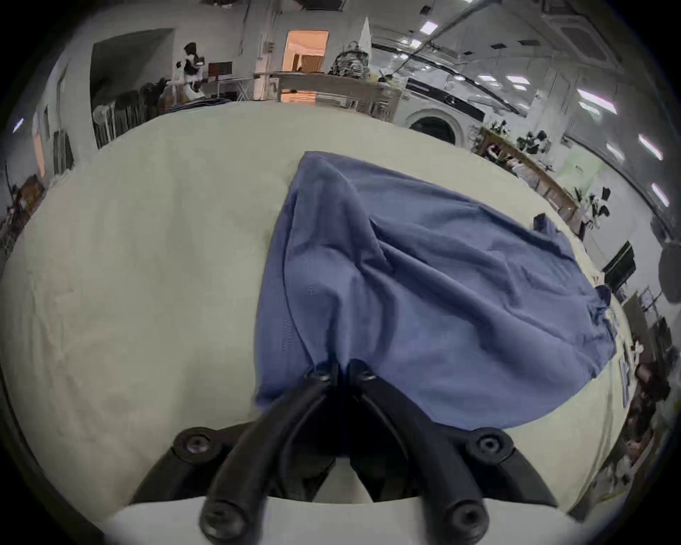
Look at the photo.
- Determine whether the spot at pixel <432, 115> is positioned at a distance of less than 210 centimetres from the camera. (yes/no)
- yes
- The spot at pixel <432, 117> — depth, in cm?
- The depth is 97.5 centimetres.
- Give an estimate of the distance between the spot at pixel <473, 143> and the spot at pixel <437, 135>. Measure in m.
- ~0.278 metres
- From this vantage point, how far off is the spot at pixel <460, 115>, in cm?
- Close to 89.8 centimetres.
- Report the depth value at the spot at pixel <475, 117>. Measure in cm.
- 87.8 centimetres or so.
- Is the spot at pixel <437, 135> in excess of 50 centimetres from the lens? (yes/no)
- yes
